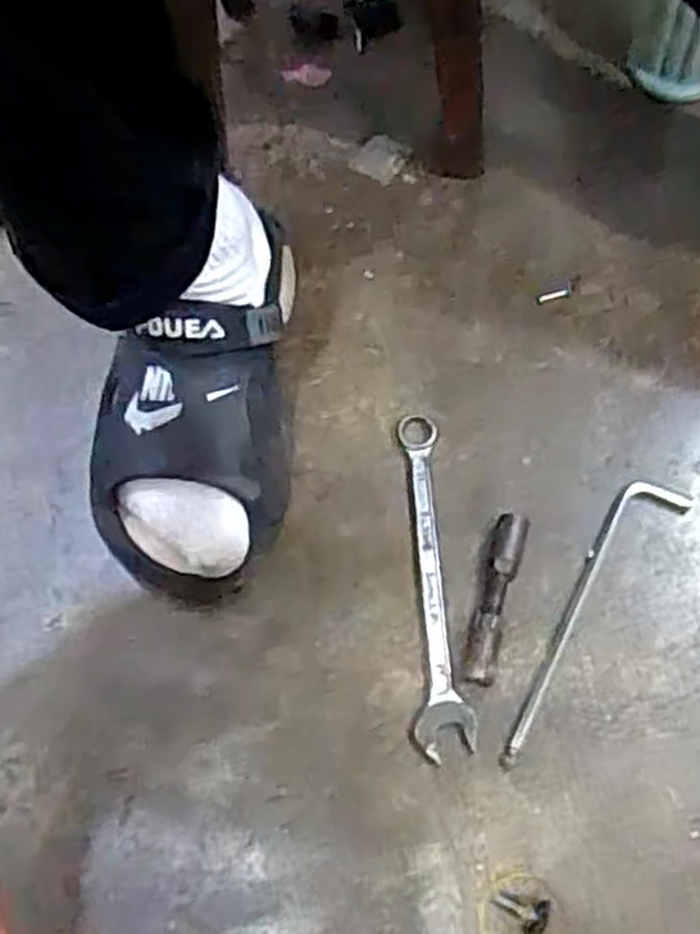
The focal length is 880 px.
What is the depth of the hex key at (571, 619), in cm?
51.6
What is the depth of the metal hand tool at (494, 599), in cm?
51.9
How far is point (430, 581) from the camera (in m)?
0.528
